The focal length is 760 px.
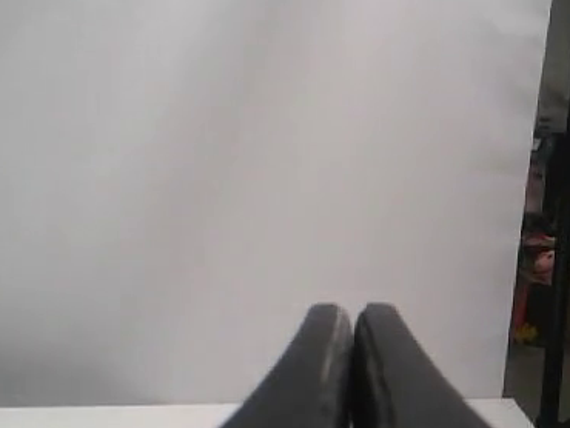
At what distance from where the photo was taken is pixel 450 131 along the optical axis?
0.716 metres

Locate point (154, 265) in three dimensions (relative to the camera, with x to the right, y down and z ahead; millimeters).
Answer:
(-123, 49, 738)

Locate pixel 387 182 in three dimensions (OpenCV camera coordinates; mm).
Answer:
(99, -30, 724)

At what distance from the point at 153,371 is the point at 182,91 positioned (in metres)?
0.273

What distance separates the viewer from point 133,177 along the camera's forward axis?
72.0 centimetres

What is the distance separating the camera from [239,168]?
2.360 feet

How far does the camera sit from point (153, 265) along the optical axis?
0.738 m

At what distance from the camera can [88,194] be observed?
28.45 inches

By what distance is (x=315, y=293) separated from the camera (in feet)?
2.441

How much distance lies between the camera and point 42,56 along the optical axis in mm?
692

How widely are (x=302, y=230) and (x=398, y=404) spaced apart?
25.41 inches

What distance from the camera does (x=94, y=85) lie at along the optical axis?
700 mm

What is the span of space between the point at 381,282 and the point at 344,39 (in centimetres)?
23.8

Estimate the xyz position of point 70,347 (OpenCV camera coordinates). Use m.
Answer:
(-0.205, 0.127, 0.754)

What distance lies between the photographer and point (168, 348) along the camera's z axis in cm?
75.4

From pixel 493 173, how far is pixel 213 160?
0.271m

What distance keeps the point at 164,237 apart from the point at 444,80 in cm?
30.5

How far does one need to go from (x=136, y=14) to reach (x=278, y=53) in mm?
130
